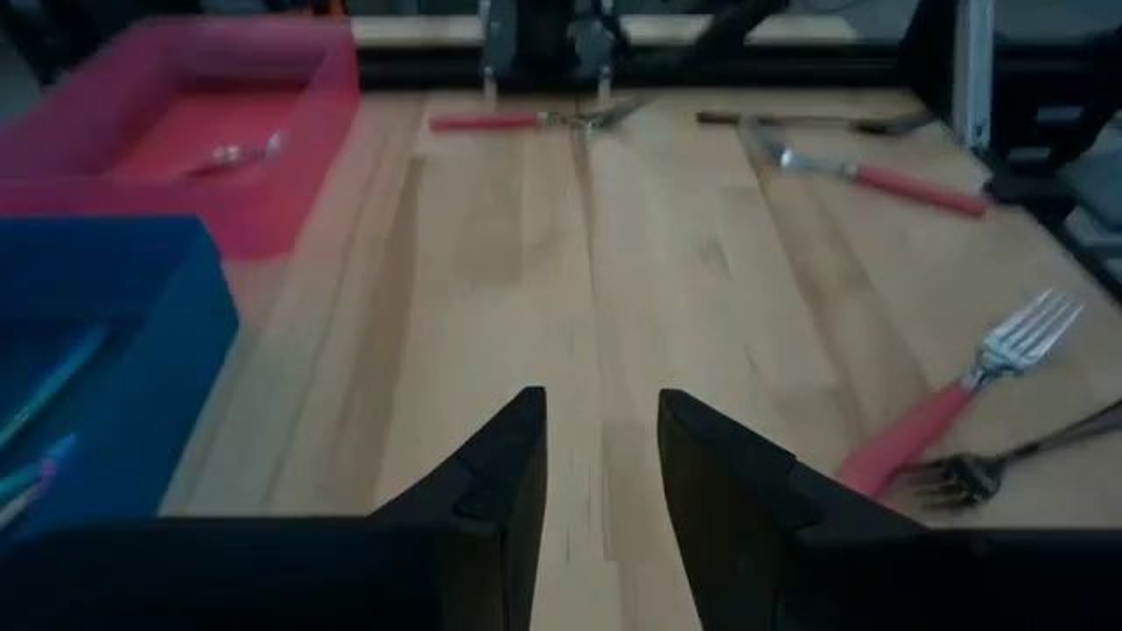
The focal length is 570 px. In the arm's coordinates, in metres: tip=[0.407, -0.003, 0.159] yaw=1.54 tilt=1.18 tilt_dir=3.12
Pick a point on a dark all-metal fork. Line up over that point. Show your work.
Dark all-metal fork: pixel (956, 481)
Going straight down, the gripper lands: below the picture
Gap right in the picture ~ 0.180 m
Gap up in the picture ~ 0.084 m
Picture right, in the arm's axes = (cos(yaw), sin(yaw)) = (cos(1.54), sin(1.54)) = (0.031, 1.000)
Picture up, in the arm's axes = (-sin(yaw), cos(yaw)) = (-1.000, 0.031)
Move = gap right * picture right + gap up * picture up = 0.180 * (0.031, 1.000) + 0.084 * (-1.000, 0.031) = (-0.078, 0.183) m
Goal = tip + move = (0.407, -0.003) + (-0.078, 0.183) = (0.329, 0.180) m
Distance to move = sqrt((-0.078)**2 + 0.183**2) = 0.199 m
Lined up before the move (within 0.02 m)? 0.199 >= 0.02, so no
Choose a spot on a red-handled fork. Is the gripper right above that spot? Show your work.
Red-handled fork: pixel (1019, 342)
Going straight down, the gripper lands: below the picture
Gap right in the picture ~ 0.255 m
Gap up in the picture ~ 0.169 m
Picture right, in the arm's axes = (cos(yaw), sin(yaw)) = (cos(1.54), sin(1.54)) = (0.031, 1.000)
Picture up, in the arm's axes = (-sin(yaw), cos(yaw)) = (-1.000, 0.031)
Move = gap right * picture right + gap up * picture up = 0.255 * (0.031, 1.000) + 0.169 * (-1.000, 0.031) = (-0.161, 0.260) m
Goal = tip + move = (0.407, -0.003) + (-0.161, 0.260) = (0.246, 0.257) m
Distance to move = sqrt((-0.161)**2 + 0.260**2) = 0.306 m
Lined up (within 0.02 m)? 0.306 >= 0.02, so no
